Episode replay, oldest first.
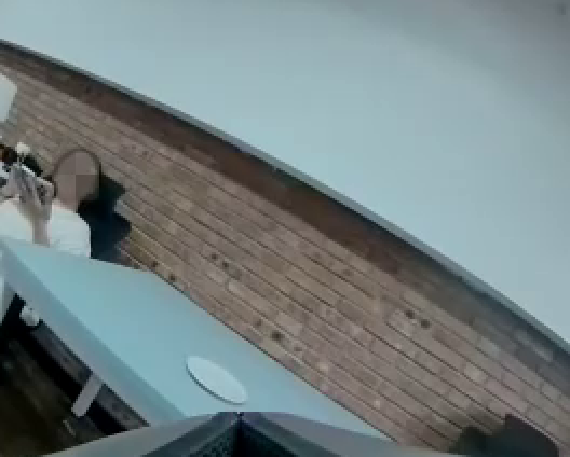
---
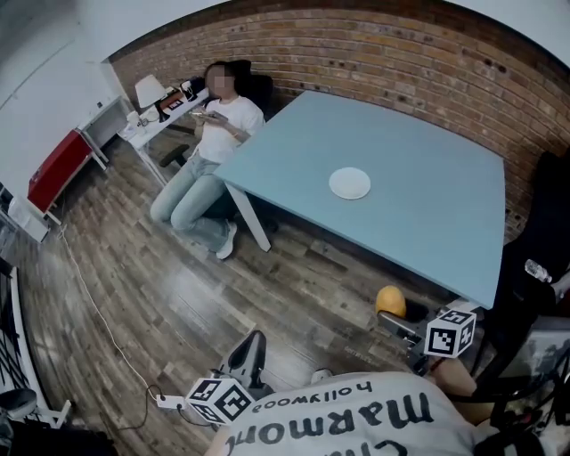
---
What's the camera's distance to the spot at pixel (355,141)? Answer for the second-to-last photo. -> 4.2 feet
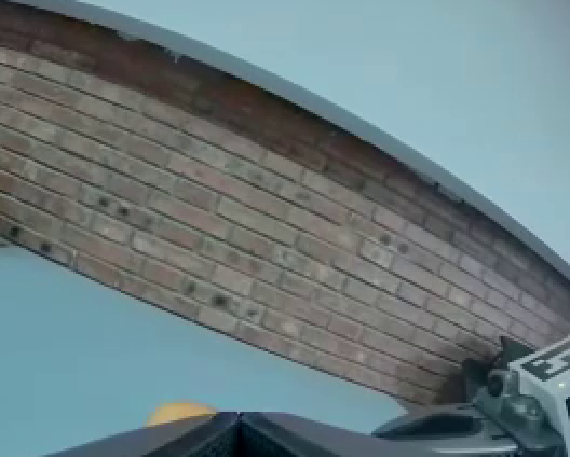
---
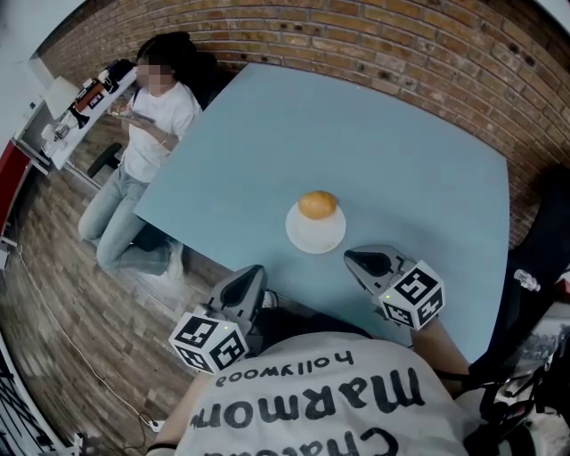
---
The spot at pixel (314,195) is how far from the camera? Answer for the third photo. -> 3.1 feet
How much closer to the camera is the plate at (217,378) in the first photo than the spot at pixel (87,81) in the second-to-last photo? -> 0.5 feet
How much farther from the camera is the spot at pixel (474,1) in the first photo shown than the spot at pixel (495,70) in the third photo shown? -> 1.5 feet
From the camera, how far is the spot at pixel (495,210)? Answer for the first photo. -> 3.9 feet
